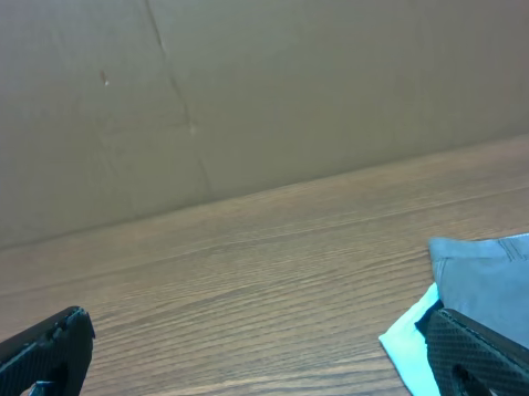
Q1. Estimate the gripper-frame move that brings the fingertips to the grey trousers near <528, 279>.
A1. right: 8.7 inches, down: 4.5 inches, forward: 6.7 inches

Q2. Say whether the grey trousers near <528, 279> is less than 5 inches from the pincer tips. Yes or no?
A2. no

